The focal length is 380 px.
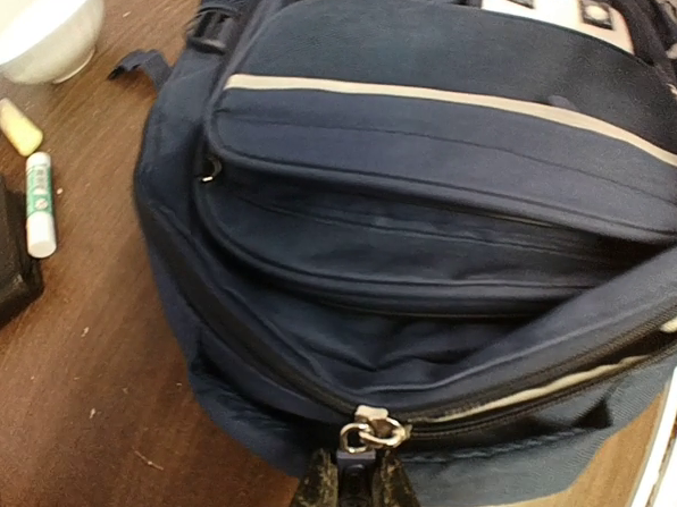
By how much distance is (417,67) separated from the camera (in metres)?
0.157

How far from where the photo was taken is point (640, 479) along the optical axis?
138mm

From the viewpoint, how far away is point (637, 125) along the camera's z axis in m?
0.134

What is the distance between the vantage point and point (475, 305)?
0.115 meters

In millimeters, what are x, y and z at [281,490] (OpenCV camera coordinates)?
(-28, 110, 154)

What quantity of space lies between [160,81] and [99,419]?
23.3cm

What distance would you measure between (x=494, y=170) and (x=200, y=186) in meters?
0.113

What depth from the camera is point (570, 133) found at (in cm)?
12.4

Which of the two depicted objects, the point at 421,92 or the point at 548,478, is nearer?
the point at 548,478

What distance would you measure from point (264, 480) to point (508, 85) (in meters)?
0.213

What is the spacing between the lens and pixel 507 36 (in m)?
0.166

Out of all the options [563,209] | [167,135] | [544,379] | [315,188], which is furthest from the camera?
[167,135]

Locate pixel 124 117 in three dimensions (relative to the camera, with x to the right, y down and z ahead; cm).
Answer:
(-16.2, -10.4, 24.6)

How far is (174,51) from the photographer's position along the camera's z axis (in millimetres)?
271

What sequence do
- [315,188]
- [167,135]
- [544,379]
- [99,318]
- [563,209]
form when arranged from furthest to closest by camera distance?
1. [99,318]
2. [167,135]
3. [315,188]
4. [563,209]
5. [544,379]

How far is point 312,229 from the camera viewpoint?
13.3 centimetres

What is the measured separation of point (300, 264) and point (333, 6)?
0.157 m

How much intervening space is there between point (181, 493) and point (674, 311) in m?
0.219

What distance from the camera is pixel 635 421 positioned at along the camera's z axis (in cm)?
15.1

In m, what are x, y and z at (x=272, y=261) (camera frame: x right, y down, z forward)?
(-0.023, 0.003, 0.129)

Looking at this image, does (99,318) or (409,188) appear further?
(99,318)

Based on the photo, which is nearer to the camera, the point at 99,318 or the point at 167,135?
the point at 167,135

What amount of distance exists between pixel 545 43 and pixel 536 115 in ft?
0.244
